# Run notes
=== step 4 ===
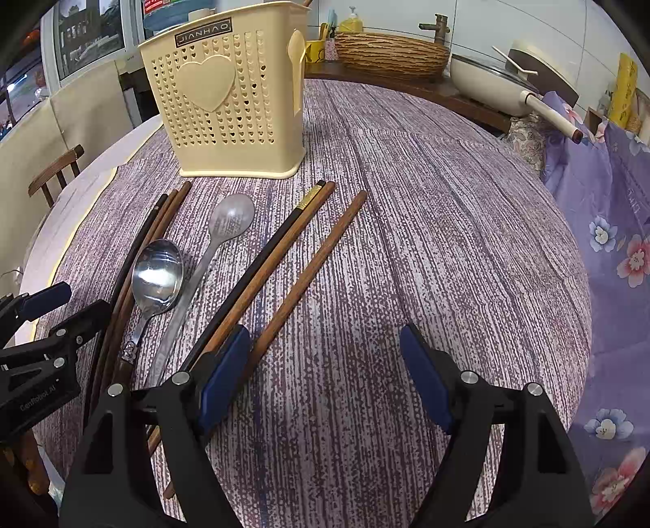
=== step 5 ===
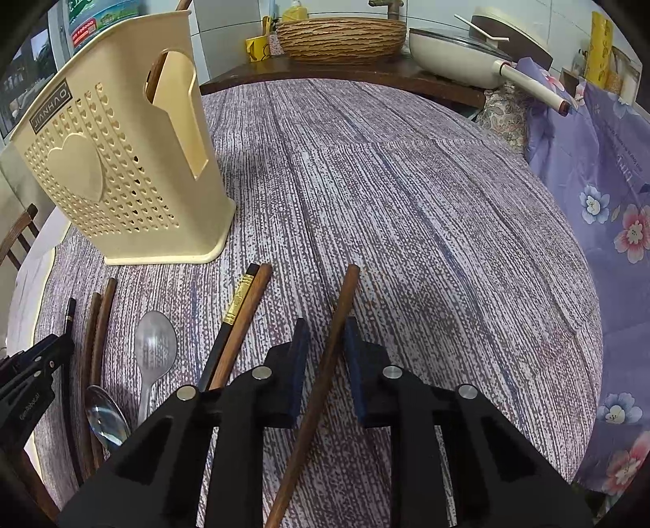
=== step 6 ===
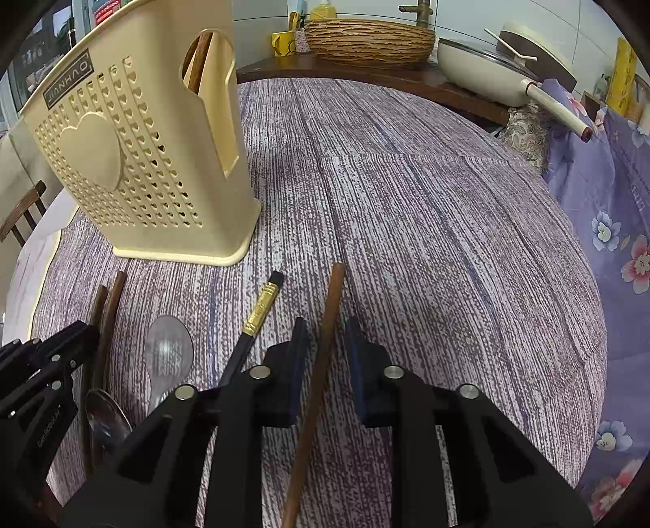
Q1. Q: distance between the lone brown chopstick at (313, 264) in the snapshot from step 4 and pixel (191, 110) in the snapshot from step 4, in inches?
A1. Approx. 6.7 inches.

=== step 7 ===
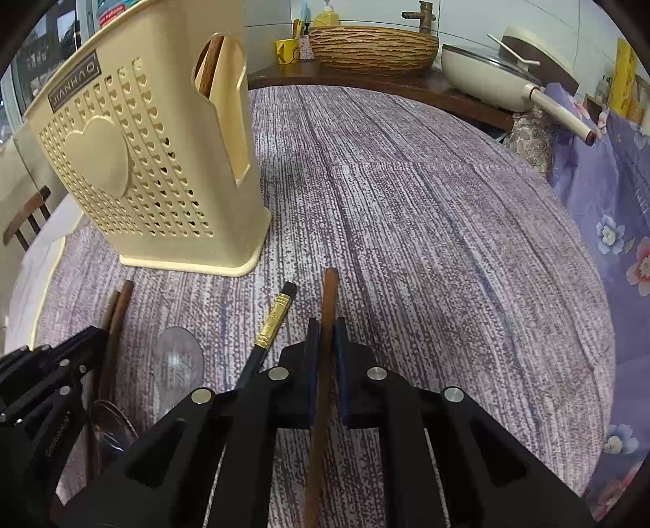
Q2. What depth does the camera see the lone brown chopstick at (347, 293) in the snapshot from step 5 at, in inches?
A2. Approx. 5.4 inches.

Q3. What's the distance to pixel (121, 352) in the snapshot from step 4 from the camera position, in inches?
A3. Approx. 4.4 inches.

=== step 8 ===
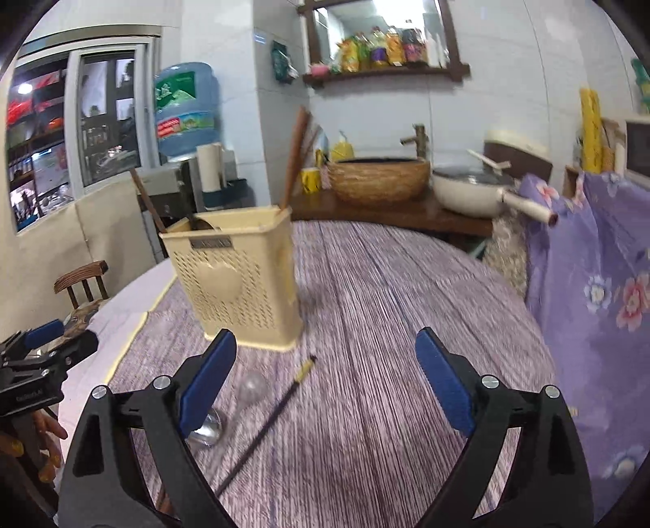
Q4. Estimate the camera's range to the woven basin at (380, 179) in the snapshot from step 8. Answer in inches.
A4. Approx. 28.2 inches.

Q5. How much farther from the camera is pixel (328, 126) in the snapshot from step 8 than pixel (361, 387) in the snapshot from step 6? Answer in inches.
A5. 40.5 inches.

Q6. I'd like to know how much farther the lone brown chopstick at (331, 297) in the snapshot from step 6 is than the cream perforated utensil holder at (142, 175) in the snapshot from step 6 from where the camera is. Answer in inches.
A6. Approx. 1.8 inches.

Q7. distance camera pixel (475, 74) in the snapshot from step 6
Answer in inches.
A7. Approx. 14.1 inches.

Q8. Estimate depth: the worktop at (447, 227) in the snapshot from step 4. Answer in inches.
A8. Approx. 7.0 inches.

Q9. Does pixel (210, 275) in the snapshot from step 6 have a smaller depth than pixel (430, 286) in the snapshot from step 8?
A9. Yep.

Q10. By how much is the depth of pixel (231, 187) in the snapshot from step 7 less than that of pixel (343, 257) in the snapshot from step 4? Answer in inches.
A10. 1.8 inches.

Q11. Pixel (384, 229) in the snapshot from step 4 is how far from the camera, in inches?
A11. Approx. 6.9 inches.

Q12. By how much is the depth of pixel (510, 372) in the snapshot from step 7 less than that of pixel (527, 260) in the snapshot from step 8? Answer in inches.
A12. 16.8 inches.

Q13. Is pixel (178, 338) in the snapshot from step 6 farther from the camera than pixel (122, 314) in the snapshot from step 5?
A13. Nope.

